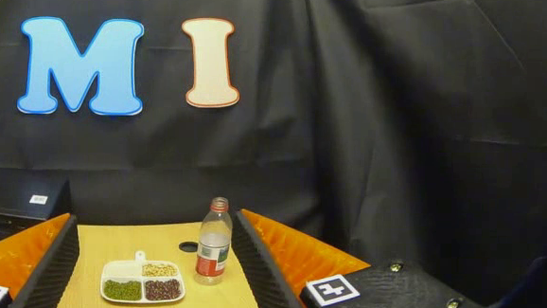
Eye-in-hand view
Operator: How far away does pixel x=199, y=74 sit from the point where this was shot? I need it in meters. Just the number.
Robot: 0.786
Operator: At what distance from the camera does pixel x=60, y=72 appear? I need it in meters. Just the number.
Robot: 0.585
Operator: Depth reading at pixel x=225, y=154? I need it in meters. Just the number.
Robot: 0.871
